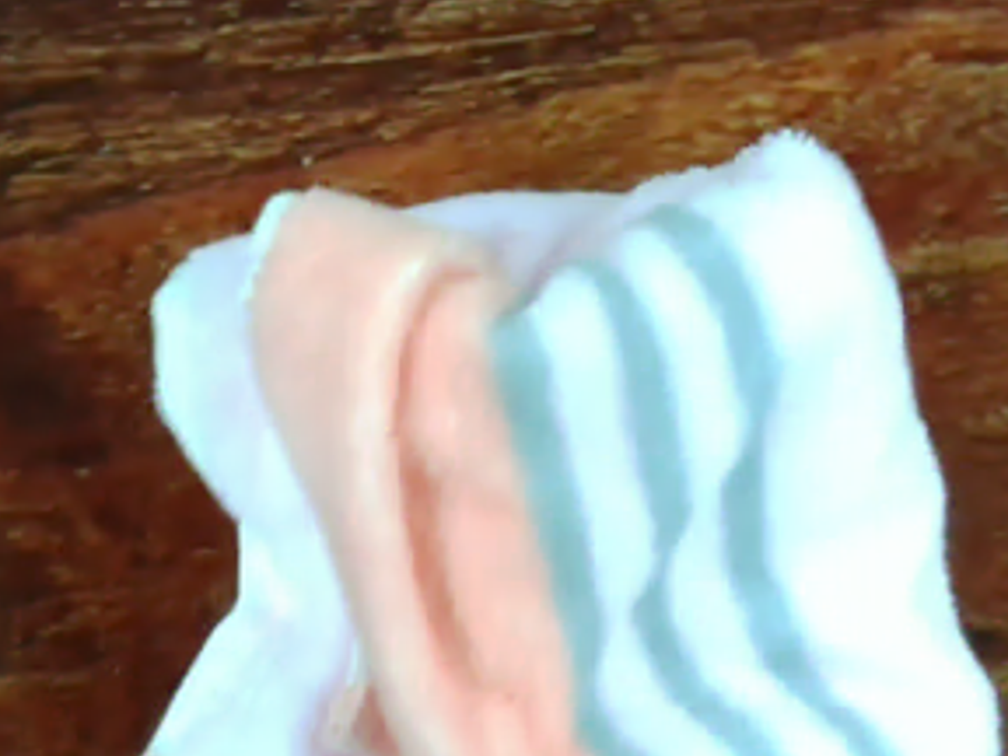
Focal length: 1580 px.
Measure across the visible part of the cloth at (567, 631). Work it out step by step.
True size ~ 16.7 cm
Endpoints: (186, 677), (951, 585)
Apparent size = sqrt((951 - 186)**2 + (677 - 585)**2) = 771 px
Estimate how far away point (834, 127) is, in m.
0.353
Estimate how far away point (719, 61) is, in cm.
35.1
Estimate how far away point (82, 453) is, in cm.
36.4
